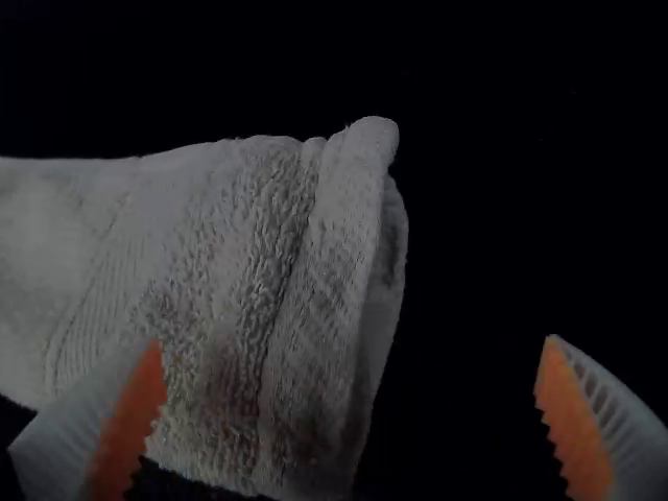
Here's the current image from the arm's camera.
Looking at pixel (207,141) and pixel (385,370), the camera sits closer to pixel (385,370).
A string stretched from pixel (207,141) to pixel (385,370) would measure 4 inches.
